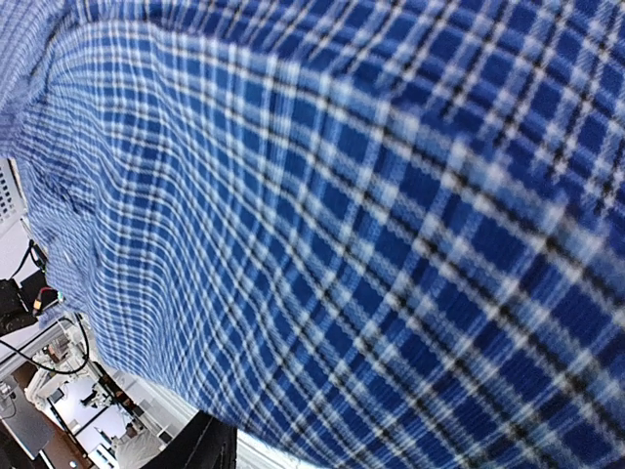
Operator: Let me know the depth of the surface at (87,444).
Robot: Its depth is about 263.4 cm.
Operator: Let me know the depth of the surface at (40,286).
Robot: Its depth is about 42.1 cm.
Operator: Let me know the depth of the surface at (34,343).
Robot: Its depth is about 60.2 cm.
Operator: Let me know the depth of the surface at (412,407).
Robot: Its depth is about 6.0 cm.
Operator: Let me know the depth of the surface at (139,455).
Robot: Its depth is about 205.5 cm.
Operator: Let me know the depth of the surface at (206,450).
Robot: Its depth is about 6.6 cm.
